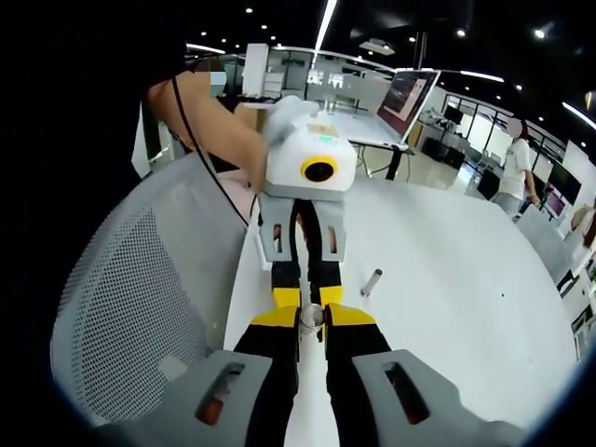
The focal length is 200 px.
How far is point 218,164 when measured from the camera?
862 mm

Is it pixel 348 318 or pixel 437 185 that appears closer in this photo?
pixel 348 318

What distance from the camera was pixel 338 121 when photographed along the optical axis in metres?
0.579

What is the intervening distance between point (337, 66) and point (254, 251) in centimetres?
544.6

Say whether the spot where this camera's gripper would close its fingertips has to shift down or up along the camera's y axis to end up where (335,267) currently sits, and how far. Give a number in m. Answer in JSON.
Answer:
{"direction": "up", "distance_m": 0.021}

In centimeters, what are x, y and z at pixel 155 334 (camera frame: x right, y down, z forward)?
(-16.0, 12.2, 13.8)

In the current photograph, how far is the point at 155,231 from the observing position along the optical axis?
17.8cm

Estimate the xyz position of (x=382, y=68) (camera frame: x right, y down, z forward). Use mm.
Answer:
(1988, -3996, 3738)

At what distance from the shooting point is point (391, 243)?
1.254 feet

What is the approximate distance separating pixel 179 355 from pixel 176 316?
0.049 metres

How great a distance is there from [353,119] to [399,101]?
0.599 feet

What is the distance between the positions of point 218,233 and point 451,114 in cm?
532.3

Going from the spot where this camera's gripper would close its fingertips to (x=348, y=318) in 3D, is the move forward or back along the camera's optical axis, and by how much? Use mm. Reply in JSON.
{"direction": "back", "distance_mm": 37}

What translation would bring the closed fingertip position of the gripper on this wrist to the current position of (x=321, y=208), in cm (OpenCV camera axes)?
(1.0, -7.4, 5.7)

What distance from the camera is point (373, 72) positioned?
3832 mm

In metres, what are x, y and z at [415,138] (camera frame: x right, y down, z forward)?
(2.695, -2.039, 4.024)

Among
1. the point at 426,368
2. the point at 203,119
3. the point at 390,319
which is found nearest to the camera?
the point at 426,368

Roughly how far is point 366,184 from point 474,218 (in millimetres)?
456

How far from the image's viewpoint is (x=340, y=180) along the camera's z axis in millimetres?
155

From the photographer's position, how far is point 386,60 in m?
3.628

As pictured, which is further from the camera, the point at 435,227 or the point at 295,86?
the point at 295,86

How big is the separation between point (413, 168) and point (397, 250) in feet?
11.652

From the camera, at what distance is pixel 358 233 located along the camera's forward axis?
0.396 m

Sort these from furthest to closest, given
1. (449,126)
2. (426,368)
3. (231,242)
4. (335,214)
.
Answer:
(449,126) > (231,242) > (335,214) > (426,368)

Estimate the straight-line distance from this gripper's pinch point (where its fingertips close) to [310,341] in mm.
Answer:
129

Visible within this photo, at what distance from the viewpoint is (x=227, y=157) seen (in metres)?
0.228
